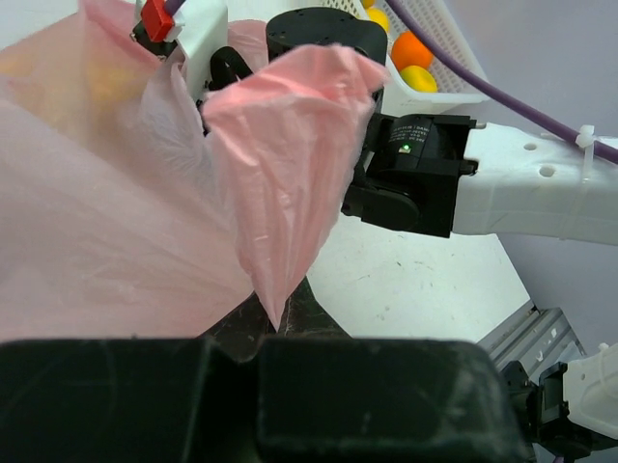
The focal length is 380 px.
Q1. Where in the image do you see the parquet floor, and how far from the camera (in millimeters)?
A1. not in this picture

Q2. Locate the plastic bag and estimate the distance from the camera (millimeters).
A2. (291, 174), 88 millimeters

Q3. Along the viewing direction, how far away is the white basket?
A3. 551 millimeters

